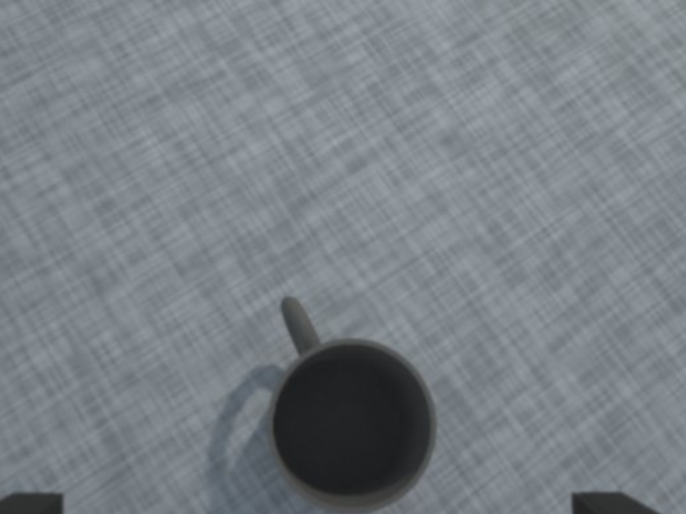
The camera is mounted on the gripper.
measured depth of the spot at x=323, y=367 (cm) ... 41
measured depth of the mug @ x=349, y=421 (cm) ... 40
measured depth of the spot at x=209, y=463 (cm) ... 39
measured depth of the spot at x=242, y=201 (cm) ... 43
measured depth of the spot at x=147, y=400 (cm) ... 39
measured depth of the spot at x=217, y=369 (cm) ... 40
